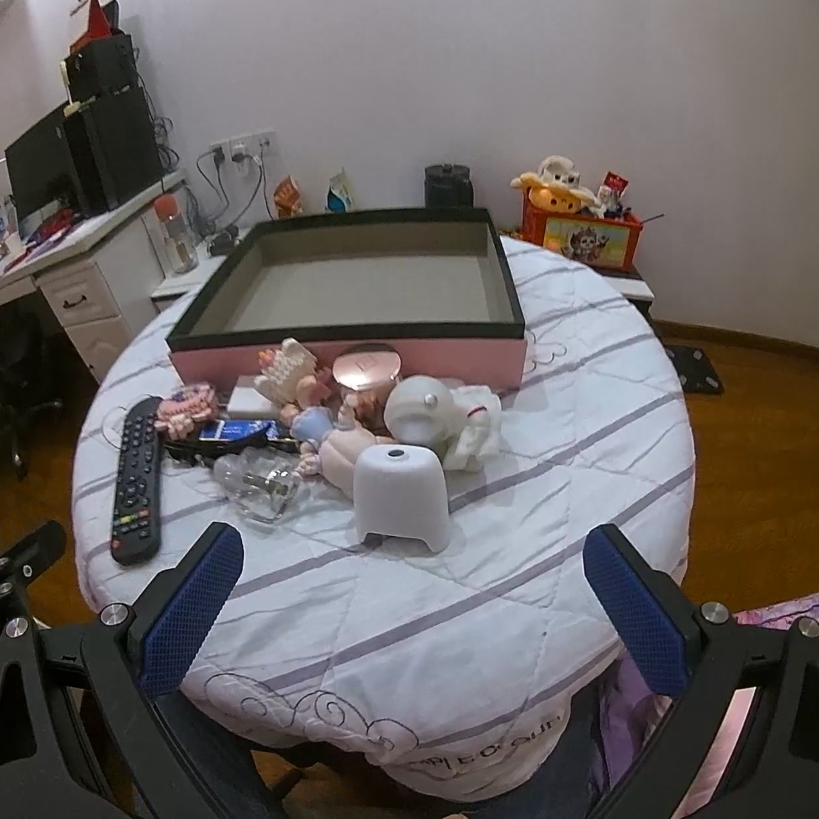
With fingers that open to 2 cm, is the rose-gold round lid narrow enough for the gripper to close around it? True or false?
False.
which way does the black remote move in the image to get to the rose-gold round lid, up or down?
Up.
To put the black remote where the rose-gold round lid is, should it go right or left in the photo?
Right.
